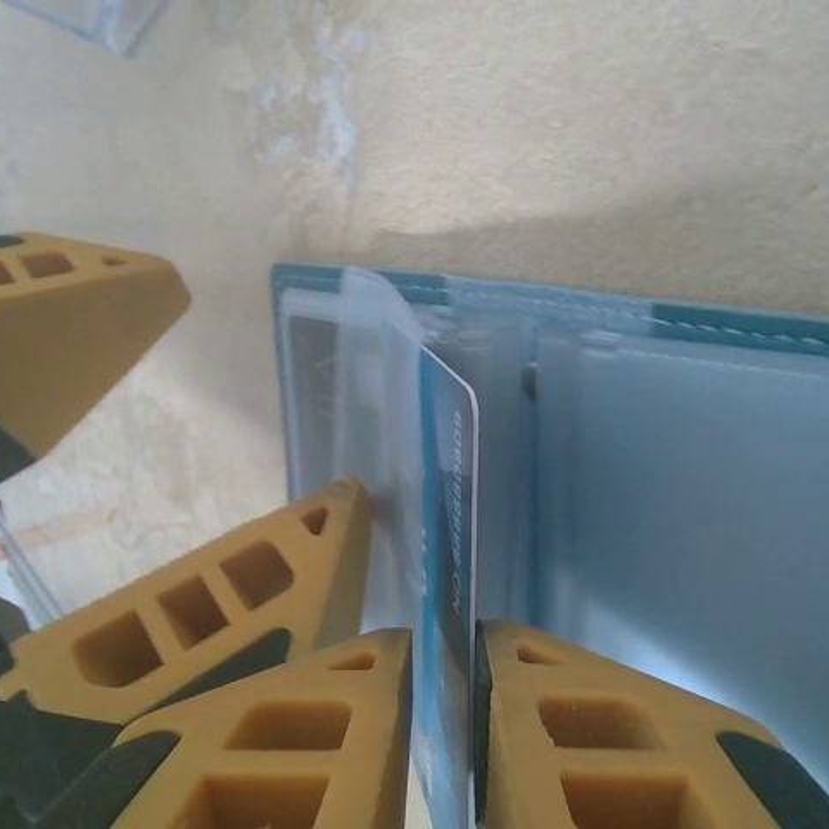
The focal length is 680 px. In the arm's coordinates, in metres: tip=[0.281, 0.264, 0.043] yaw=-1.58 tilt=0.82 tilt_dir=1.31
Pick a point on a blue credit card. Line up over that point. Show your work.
Blue credit card: at (448, 484)
Going straight down, the gripper lands at: (577, 578)
Gap right in the picture ≈ -0.013 m
Gap up in the picture ≈ 0.018 m
Picture right, in the arm's axes = (cos(yaw), sin(yaw)) = (cos(-1.58), sin(-1.58)) = (-0.009, -1.000)
Picture up, in the arm's axes = (-sin(yaw), cos(yaw)) = (1.000, -0.009)
Move = gap right * picture right + gap up * picture up = -0.013 * (-0.009, -1.000) + 0.018 * (1.000, -0.009) = (0.018, 0.013) m
Target = tip + move = (0.281, 0.264) + (0.018, 0.013) = (0.299, 0.277) m
Length of the move = sqrt(0.018^2 + 0.013^2) = 0.022 m
Lined up already (within 0.02 m)? 0.022 >= 0.02, so no
